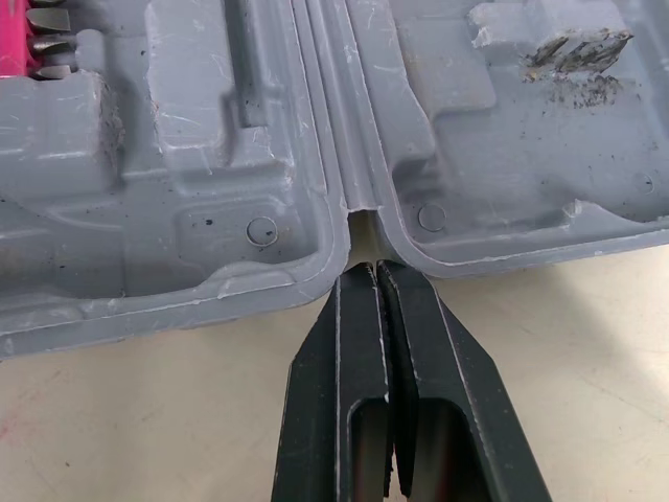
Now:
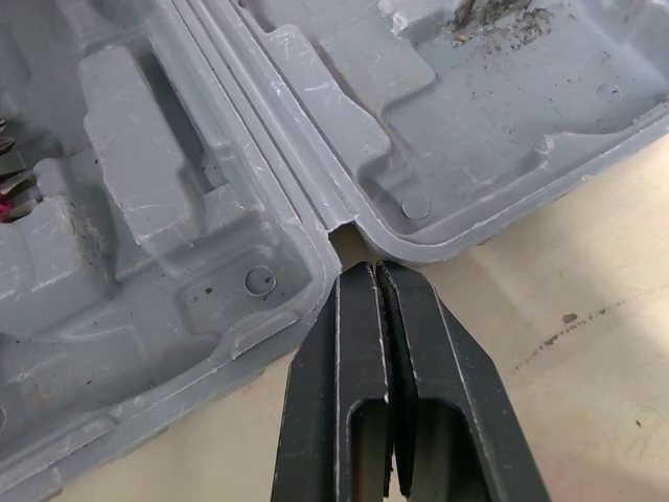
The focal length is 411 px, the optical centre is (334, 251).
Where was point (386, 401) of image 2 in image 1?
on the gripper
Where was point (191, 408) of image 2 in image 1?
moved
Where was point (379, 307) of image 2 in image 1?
on the gripper
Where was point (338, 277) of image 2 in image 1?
moved
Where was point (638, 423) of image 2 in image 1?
out of view
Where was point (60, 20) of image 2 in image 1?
out of view
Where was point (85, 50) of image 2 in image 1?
out of view
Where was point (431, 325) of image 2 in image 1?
on the gripper
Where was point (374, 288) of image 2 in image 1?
on the gripper
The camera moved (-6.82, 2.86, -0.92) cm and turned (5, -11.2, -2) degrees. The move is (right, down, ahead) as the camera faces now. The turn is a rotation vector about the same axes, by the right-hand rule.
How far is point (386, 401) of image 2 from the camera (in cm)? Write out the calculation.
Same point in image 1: it moves with the camera, so can't triangulate
Estimated depth ~ 5.8 cm
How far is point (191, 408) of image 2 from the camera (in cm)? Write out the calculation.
Same point in image 1: it moved, so can't triangulate
Estimated depth ~ 8.0 cm
